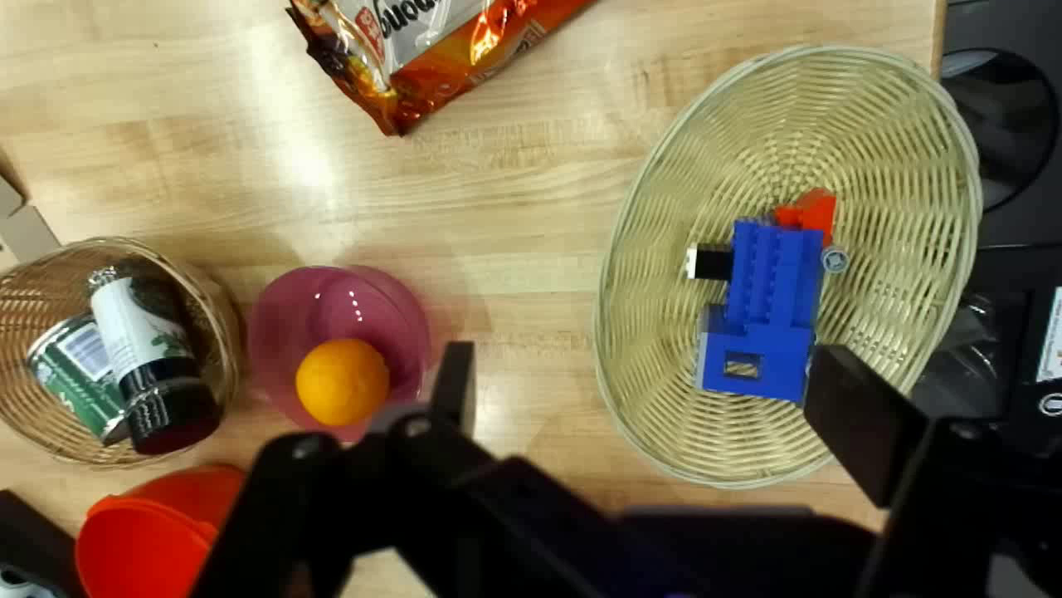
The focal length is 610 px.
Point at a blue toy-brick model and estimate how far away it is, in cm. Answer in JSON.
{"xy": [757, 330], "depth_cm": 29.6}
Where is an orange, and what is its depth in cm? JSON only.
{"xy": [341, 376], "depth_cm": 36.2}
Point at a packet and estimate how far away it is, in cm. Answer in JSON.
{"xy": [407, 52], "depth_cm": 31.4}
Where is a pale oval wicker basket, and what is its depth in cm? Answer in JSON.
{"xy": [831, 117], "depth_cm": 30.6}
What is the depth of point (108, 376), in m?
0.39
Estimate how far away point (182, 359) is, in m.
0.38
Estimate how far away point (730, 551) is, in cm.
8.6
